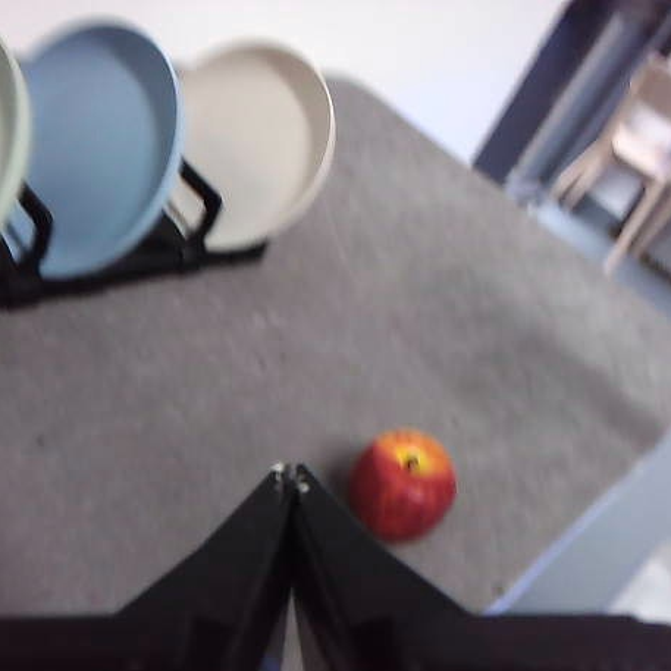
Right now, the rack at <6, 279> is four hundred sixteen millimetres from the gripper tips.
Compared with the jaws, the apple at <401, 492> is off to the right.
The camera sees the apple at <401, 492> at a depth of four hundred thirty millimetres.
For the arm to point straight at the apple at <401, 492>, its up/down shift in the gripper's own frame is one hundred sixty-three millimetres down.
